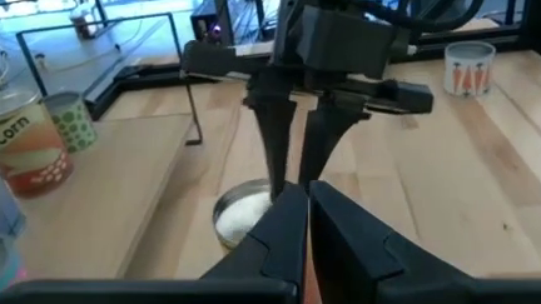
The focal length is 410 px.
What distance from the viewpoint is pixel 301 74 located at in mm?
277

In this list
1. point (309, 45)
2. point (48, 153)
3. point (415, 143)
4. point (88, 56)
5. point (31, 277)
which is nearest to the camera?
point (309, 45)

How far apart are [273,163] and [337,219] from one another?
20.9 cm

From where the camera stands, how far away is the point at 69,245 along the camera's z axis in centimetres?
34.9

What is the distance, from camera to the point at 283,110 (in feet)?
0.914

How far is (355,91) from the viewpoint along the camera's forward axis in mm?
283

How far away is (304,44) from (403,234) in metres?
0.210

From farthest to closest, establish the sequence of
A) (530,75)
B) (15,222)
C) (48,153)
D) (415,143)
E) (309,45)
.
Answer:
1. (530,75)
2. (415,143)
3. (48,153)
4. (15,222)
5. (309,45)

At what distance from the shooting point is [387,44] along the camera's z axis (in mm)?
234

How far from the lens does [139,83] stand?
72.9cm

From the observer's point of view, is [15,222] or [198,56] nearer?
[198,56]

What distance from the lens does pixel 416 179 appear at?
1.406 feet

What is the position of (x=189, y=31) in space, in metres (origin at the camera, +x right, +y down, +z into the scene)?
(-0.661, -0.985, 3.263)

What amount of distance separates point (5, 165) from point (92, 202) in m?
0.090

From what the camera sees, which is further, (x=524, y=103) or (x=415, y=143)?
(x=524, y=103)

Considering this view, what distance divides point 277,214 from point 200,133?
477 millimetres

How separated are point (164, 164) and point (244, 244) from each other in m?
0.379

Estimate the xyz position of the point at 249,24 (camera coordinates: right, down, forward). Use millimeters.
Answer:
(-144, -890, 2777)

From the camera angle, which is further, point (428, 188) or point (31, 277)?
point (428, 188)

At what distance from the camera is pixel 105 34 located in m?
3.682

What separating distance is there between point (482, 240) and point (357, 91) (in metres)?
0.180

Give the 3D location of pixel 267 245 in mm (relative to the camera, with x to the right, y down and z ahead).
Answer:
(-1, 16, 70)

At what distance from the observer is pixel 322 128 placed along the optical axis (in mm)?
291
